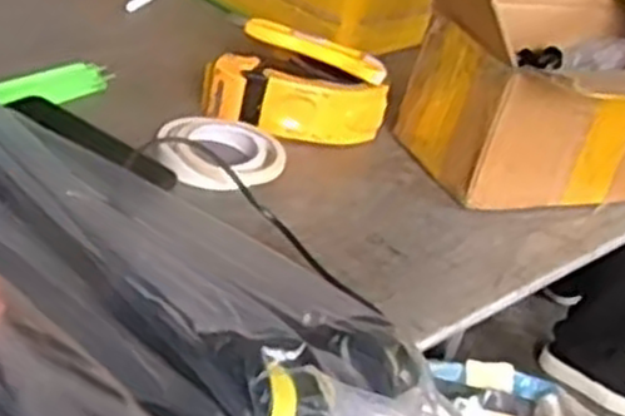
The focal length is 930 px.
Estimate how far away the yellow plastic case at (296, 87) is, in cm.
88.2
